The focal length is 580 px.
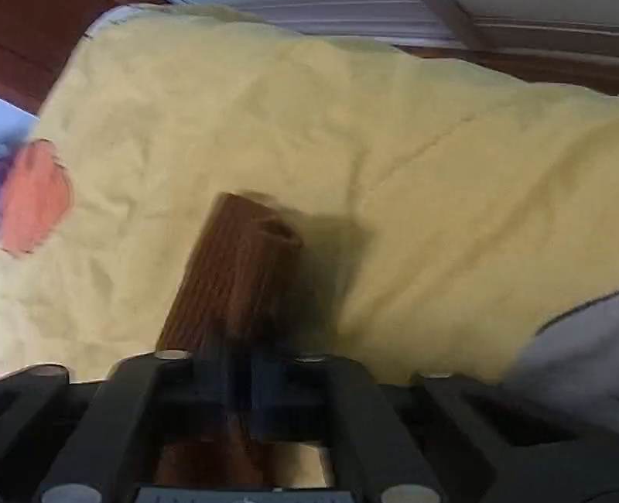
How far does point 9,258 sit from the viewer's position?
303 mm

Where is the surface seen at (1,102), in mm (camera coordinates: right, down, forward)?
(-1178, -560, 1935)

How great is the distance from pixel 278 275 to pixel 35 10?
2235 millimetres

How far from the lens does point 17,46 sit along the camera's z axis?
188.4 centimetres

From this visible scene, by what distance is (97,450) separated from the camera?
6.6cm

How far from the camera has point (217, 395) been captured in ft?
0.319

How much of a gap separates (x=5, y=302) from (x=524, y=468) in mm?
292

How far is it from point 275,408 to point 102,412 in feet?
0.101

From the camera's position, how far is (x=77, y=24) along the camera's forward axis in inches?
78.26

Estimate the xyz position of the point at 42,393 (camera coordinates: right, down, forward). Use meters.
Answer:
(-0.041, 0.023, 0.080)

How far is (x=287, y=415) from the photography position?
0.096 m

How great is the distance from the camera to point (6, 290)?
28.7 centimetres

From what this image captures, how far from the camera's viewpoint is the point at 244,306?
11.9 centimetres

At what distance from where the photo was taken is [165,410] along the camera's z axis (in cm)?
9.2

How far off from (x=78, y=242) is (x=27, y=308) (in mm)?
58

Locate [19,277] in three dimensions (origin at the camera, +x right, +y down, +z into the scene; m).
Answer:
(-0.150, 0.016, 0.273)

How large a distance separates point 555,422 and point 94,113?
0.243m
